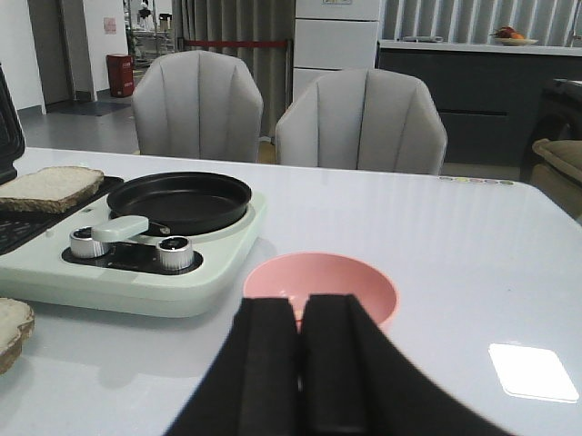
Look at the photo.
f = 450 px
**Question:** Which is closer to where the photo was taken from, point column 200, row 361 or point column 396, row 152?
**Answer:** point column 200, row 361

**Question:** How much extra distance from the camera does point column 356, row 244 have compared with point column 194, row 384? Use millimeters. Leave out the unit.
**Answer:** 243

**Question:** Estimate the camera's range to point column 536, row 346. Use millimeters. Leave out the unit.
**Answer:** 416

